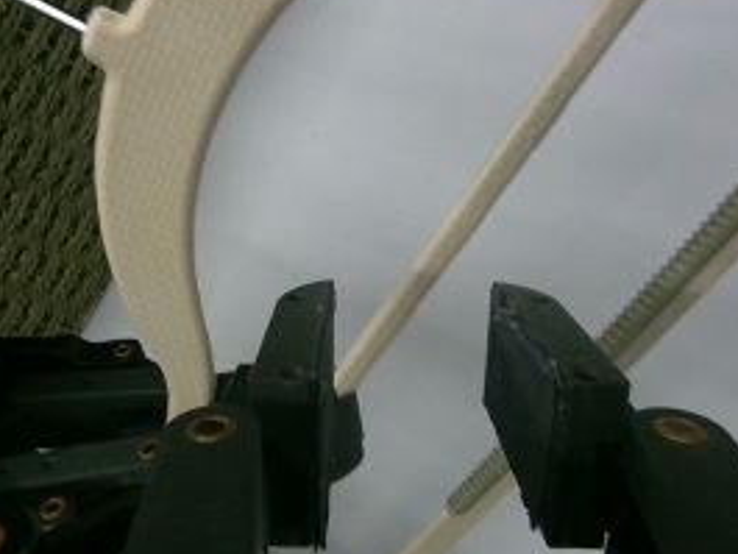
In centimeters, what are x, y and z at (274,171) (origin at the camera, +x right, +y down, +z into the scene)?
(-4.9, -5.4, 31.1)

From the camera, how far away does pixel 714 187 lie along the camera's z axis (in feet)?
0.70

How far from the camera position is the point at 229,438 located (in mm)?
66

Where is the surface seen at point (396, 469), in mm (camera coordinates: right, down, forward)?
(11, 76, 237)

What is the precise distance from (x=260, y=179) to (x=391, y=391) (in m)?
0.14

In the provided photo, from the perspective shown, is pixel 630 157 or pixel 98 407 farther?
pixel 630 157

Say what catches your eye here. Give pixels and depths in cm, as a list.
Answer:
- basket [9,129]: 26.5 cm

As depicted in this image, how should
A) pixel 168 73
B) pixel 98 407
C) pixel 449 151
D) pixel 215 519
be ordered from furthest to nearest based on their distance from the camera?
1. pixel 449 151
2. pixel 98 407
3. pixel 168 73
4. pixel 215 519

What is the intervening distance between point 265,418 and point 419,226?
198 millimetres

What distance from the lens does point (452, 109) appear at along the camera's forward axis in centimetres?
27.4

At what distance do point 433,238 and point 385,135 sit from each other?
6.1cm

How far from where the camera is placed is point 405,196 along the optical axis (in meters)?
0.27

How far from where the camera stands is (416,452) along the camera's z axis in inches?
9.24

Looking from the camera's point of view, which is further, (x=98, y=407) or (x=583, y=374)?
(x=98, y=407)

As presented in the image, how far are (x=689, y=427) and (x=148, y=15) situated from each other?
8.2 cm

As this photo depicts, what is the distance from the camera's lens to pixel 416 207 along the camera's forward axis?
267 millimetres

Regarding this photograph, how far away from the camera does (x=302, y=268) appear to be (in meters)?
0.28

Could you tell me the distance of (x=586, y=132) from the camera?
0.793 ft
